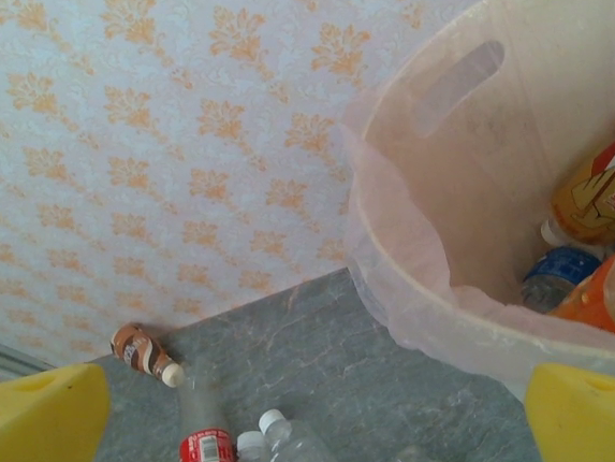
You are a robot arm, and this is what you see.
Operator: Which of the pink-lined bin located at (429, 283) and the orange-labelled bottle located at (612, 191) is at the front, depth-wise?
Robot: The pink-lined bin
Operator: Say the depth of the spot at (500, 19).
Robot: 11.1 inches
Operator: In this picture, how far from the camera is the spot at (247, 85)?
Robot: 16.3 inches
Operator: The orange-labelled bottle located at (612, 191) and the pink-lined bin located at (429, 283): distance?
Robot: 8.5 inches
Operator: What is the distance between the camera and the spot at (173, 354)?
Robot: 28.1 inches
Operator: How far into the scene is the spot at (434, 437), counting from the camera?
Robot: 16.4 inches
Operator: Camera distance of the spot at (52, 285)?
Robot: 26.6 inches
